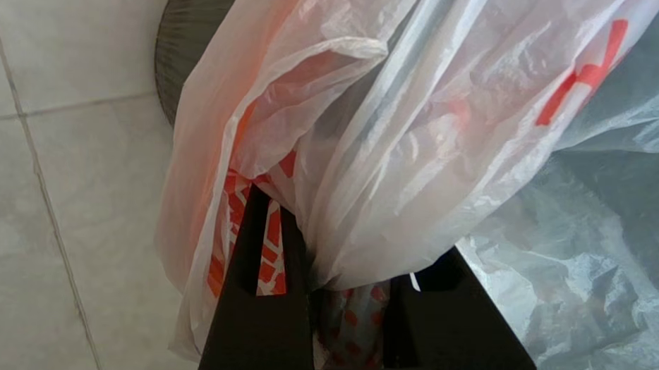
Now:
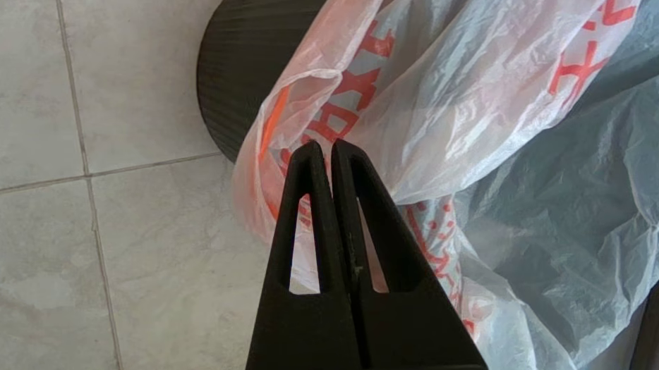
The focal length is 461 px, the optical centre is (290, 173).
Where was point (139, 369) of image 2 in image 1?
[103, 319]
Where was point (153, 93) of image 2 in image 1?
[84, 23]
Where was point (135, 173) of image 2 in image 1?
[75, 112]
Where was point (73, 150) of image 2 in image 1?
[1, 87]
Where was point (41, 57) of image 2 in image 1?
out of view
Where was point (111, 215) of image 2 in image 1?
[52, 157]
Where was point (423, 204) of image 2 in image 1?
moved
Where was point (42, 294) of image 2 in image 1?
out of view
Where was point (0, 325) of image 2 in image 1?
out of view
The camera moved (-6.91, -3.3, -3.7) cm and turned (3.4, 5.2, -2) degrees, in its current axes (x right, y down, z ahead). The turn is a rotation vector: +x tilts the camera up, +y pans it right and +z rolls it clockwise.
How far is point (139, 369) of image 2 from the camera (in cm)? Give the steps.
Same point in image 1: (103, 319)
Lens distortion: small
Corrected for the turn = (103, 319) rotated by (-3.4, -5.2, 2) degrees = (42, 349)
Shift in x = 42 - 139 = -97 px
Pixels from centre = 42 - 290 = -248 px
Depth = (focal length * move right - pixels from centre * move ahead) / shift = (461 * (-6.91) - (-248) * (-3.7)) / (-97) = (-3185.51 - 917.6) / (-97) = -4103.11 / (-97) = 42.3 cm
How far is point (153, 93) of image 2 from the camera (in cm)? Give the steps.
Same point in image 1: (84, 23)
Lens distortion: small
Corrected for the turn = (84, 23) rotated by (-3.4, -5.2, 2) degrees = (41, 39)
Shift in x = 41 - 153 = -112 px
Pixels from centre = 41 - 290 = -249 px
Depth = (focal length * move right - pixels from centre * move ahead) / shift = (461 * (-6.91) - (-249) * (-3.7)) / (-112) = (-3185.51 - 921.3) / (-112) = -4106.81 / (-112) = 36.7 cm
